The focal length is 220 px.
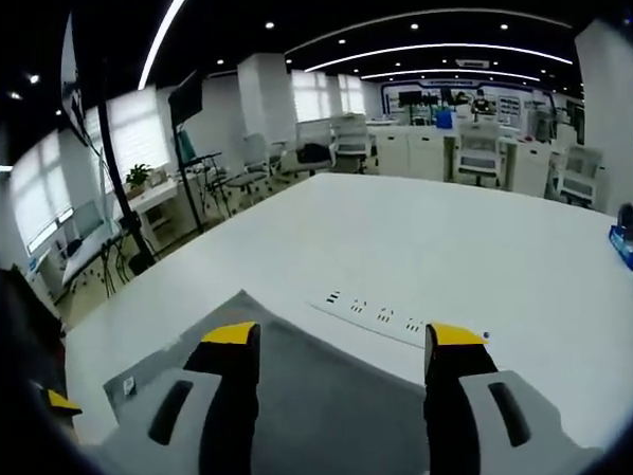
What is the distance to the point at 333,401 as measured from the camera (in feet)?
0.62

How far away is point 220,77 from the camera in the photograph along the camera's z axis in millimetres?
3743

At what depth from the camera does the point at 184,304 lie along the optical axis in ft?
1.19

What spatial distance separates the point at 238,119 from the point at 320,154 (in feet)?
10.56

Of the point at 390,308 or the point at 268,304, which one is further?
the point at 268,304

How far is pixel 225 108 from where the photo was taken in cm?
406.7

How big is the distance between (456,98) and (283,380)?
6022 mm

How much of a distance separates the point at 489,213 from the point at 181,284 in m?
0.75

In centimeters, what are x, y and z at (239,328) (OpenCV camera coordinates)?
(-3.8, 4.4, 9.8)

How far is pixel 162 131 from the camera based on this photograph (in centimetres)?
325.0

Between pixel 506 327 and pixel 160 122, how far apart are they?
5.03 m

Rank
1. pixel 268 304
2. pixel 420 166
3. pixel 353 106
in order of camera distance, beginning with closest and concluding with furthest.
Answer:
pixel 268 304 < pixel 420 166 < pixel 353 106

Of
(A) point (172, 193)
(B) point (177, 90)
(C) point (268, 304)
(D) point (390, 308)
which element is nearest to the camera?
(D) point (390, 308)

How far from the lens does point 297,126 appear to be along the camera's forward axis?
2657mm

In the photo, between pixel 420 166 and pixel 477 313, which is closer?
pixel 477 313

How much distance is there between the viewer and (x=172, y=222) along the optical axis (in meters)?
3.04

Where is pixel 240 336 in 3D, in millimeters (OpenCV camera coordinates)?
(-35, 45, 91)

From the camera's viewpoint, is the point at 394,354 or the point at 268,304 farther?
the point at 268,304

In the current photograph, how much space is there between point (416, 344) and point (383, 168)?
8.213 feet

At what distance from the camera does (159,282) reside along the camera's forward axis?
43.6cm

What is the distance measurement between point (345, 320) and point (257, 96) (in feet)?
14.56

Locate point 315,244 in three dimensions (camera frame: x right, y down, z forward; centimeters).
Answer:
(-0.1, 1.5, 47.0)

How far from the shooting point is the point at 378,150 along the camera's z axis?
239.1cm
